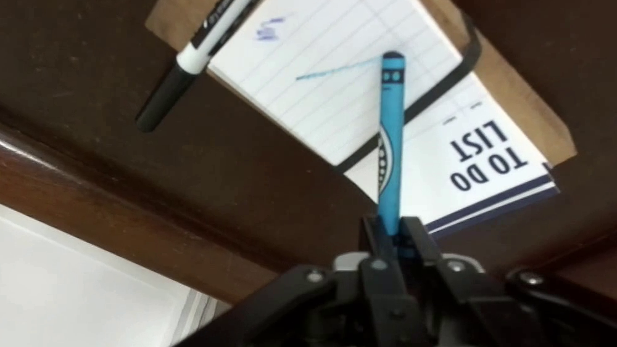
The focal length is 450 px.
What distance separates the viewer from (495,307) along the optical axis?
0.100 meters

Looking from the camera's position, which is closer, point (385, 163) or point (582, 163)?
point (385, 163)

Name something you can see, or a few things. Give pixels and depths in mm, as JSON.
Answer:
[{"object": "black-capped marker", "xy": [218, 24], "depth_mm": 167}, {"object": "crayon", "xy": [393, 110], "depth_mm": 164}]

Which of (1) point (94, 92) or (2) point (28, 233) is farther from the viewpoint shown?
(2) point (28, 233)

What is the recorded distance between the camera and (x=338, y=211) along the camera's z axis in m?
0.260

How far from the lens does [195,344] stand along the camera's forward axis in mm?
92

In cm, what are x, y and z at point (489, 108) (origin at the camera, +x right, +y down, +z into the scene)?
(6.7, -2.4, 16.9)

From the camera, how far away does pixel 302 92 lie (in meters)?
0.179

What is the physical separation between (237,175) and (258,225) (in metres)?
0.046

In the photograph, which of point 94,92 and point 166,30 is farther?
point 94,92

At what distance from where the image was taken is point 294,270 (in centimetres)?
11.9

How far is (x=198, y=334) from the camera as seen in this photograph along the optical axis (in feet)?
0.316

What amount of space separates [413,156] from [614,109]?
0.084 meters

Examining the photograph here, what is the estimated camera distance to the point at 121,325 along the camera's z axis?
4.145 feet

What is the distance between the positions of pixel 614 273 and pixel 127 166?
0.898ft

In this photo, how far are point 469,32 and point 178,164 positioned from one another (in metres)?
0.164

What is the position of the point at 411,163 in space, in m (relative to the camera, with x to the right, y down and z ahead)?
(0.044, -0.004, 0.194)

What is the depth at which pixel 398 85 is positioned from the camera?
0.163 metres
